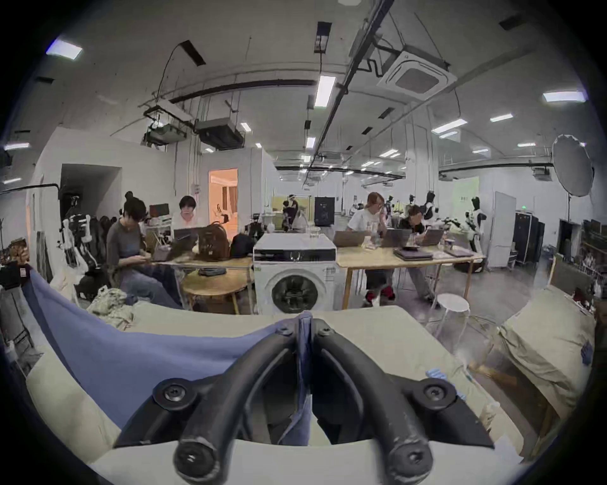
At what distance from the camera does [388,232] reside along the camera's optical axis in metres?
1.573

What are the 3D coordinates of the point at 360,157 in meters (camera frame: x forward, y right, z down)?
(6.148, 2.177, -3.248)

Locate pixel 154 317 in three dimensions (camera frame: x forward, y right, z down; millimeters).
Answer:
(719, -831, 418)

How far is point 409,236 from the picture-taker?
5.286 feet

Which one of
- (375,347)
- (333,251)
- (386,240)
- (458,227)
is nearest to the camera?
(375,347)

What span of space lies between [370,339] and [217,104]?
20.236 ft

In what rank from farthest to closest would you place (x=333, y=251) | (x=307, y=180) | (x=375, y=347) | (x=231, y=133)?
(x=307, y=180) > (x=231, y=133) > (x=333, y=251) > (x=375, y=347)

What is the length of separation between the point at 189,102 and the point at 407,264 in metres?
6.092

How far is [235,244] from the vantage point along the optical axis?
4.401 feet

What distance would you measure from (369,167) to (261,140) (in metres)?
4.136

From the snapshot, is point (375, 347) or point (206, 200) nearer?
point (375, 347)

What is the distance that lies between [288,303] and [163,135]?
18.528 ft

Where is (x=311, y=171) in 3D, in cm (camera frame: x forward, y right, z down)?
(639.4, 30.5, -265.8)

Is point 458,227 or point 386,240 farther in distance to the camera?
point 458,227

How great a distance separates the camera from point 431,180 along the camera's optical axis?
465.2 centimetres

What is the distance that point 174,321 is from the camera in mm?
734

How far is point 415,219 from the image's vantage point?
1955 mm

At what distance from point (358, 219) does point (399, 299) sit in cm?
120.4

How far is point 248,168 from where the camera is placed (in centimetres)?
539.0

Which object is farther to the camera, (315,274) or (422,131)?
(422,131)

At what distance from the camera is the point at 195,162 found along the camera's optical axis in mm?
4838

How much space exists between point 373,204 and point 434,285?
1594 mm

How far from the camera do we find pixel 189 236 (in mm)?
1314
